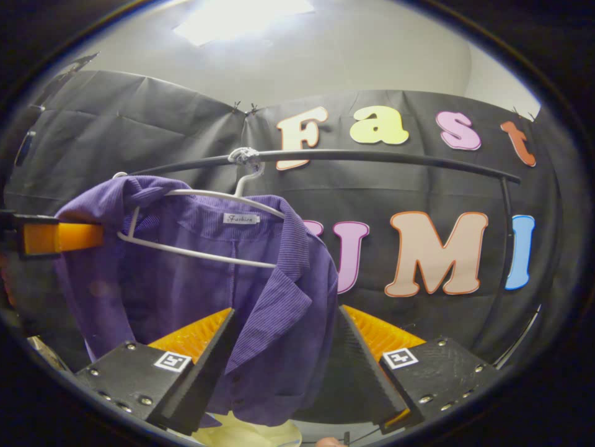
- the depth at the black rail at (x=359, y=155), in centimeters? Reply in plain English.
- I'd say 25.1 centimeters.
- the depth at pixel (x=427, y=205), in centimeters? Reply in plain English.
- I'd say 52.0 centimeters.
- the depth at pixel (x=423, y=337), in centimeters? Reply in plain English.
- I'd say 44.4 centimeters.
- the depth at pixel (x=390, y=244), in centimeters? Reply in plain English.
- I'd say 55.4 centimeters.
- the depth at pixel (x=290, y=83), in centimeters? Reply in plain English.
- I'd say 92.9 centimeters.
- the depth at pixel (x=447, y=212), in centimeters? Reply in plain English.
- I'd say 48.6 centimeters.
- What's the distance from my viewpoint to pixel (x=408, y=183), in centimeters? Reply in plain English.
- About 56.1 centimeters from the camera.
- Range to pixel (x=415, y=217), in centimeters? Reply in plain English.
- Around 50.7 centimeters.
